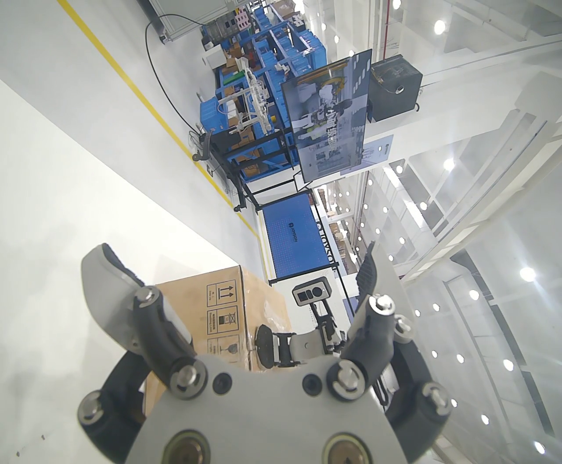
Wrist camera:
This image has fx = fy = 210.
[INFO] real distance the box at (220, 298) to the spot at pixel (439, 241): 580 centimeters.
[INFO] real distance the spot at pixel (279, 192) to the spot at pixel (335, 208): 227 centimeters.
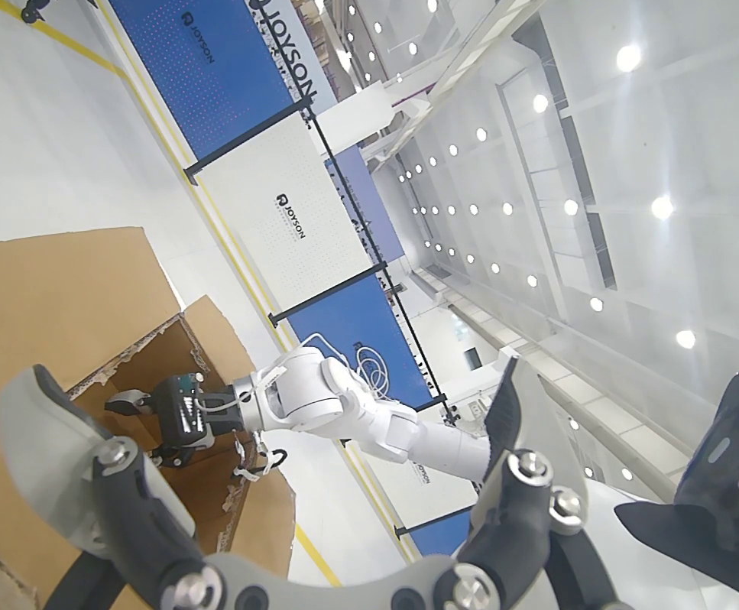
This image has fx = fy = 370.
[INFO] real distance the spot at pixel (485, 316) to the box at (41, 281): 853 centimeters.
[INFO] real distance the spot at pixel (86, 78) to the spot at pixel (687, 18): 534 centimeters.
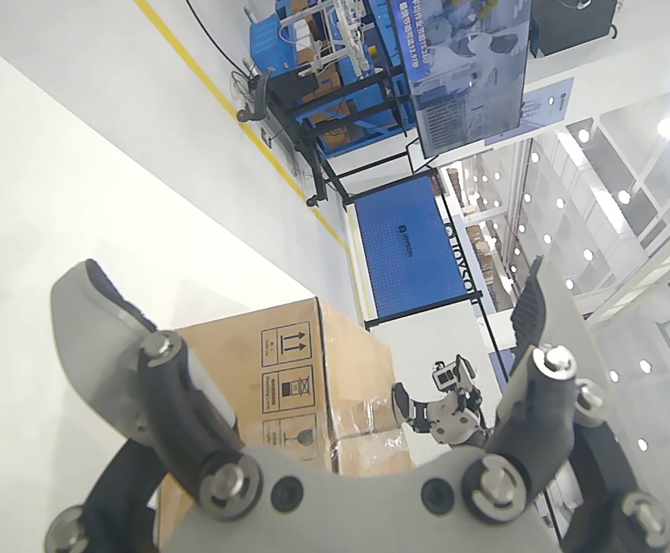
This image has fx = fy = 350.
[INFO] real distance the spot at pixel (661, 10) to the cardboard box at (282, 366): 451 centimeters.
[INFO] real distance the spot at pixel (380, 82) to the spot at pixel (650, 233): 435 centimeters.
